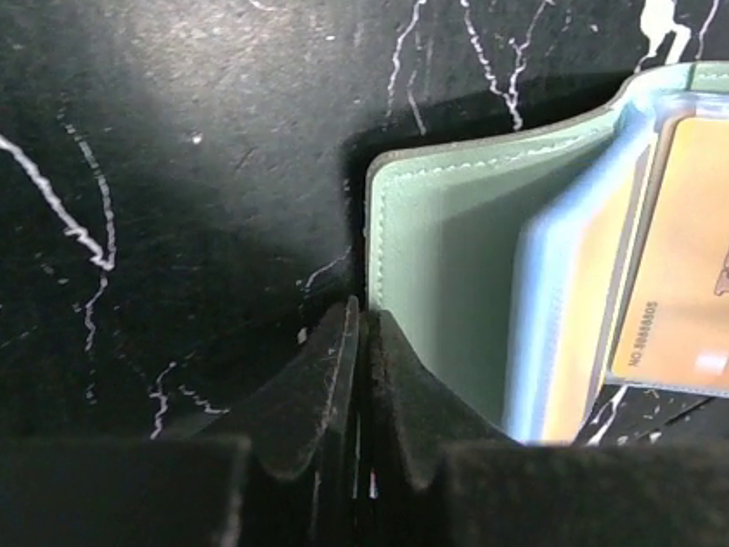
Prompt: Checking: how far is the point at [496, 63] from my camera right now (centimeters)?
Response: 13.7

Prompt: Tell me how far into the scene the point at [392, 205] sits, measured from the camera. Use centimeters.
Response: 13.6

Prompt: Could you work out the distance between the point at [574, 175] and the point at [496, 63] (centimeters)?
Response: 3.1

